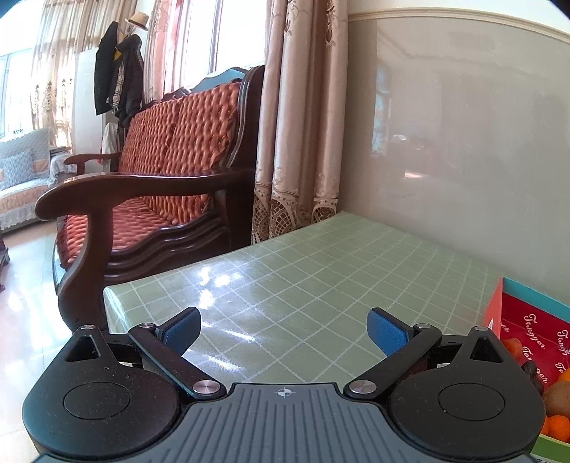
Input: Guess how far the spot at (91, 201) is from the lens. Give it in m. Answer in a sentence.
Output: The spot at (91, 201) lies at roughly 0.433 m from the camera.
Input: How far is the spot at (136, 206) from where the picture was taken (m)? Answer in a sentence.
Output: The spot at (136, 206) lies at roughly 1.101 m from the camera.
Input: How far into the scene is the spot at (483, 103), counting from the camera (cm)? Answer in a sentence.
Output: The distance from the camera to the spot at (483, 103) is 36.7 cm.
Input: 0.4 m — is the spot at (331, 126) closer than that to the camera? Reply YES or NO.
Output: NO
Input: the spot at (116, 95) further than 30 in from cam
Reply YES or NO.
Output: YES
